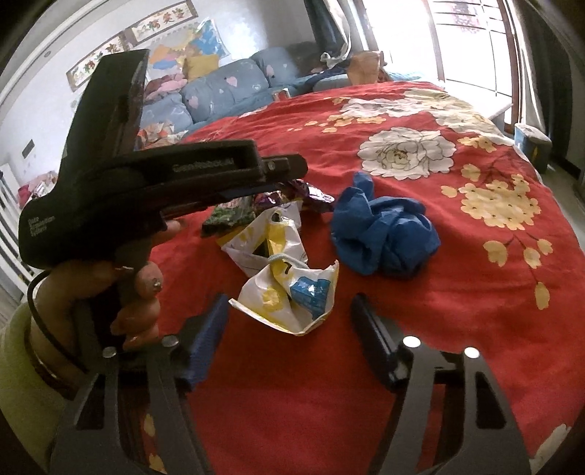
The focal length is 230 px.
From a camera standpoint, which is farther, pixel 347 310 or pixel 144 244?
pixel 347 310

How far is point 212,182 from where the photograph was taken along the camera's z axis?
79mm

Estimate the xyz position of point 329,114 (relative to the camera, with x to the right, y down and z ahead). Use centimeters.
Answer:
(6.8, -22.4, 35.0)

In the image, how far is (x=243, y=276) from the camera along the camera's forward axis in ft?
0.507

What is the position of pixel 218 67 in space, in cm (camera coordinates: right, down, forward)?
(-84.8, -204.0, 196.2)

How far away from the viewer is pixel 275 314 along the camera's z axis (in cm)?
10.2

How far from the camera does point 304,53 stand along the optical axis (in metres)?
2.034

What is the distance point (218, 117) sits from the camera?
1805 millimetres

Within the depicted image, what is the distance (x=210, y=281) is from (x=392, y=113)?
0.334 meters

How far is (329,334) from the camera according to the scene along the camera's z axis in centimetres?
10.8

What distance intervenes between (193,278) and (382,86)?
597mm

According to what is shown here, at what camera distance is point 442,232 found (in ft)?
0.403

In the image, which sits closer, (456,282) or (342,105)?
(456,282)

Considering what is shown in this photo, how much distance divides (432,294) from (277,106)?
0.596 m

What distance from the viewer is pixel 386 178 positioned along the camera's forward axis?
7.21 inches

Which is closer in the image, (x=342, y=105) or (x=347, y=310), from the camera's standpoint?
(x=347, y=310)

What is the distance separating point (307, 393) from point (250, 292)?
5.8cm
